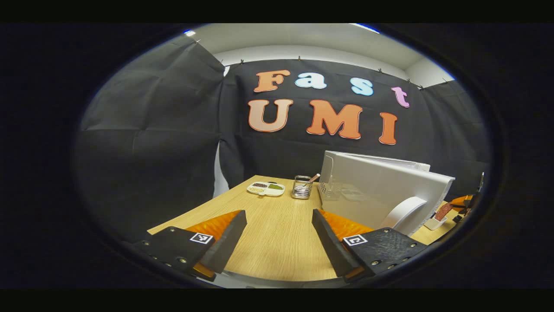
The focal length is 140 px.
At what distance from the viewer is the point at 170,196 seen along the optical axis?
0.676m

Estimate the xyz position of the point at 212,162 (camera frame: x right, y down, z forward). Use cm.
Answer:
(-54.3, 3.5, 108.3)

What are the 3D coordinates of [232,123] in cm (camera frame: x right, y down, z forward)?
(-37.4, -33.8, 109.3)

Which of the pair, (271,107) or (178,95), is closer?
(178,95)

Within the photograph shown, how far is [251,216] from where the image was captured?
0.380 metres

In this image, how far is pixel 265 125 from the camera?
3.160 ft

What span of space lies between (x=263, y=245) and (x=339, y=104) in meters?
0.969

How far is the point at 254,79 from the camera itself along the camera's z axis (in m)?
1.017

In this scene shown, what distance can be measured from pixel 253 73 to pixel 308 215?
1286 mm

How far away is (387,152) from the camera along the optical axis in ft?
2.424

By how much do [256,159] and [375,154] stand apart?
2.779ft

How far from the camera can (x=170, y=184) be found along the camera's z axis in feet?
2.230

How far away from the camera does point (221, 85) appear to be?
1.088 meters

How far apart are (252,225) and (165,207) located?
724mm

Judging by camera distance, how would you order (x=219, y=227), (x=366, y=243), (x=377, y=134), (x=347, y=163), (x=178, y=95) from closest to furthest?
(x=366, y=243) < (x=219, y=227) < (x=347, y=163) < (x=178, y=95) < (x=377, y=134)

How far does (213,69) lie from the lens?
91.8 centimetres

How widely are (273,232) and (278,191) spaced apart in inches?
12.26

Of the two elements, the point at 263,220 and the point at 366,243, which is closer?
the point at 366,243

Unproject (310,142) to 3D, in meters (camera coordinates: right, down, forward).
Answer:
(0.224, -0.117, 0.874)

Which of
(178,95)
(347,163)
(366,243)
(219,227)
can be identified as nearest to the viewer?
(366,243)

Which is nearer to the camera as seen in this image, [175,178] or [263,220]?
[263,220]

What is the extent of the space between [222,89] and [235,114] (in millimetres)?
350

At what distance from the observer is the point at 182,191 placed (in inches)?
30.88
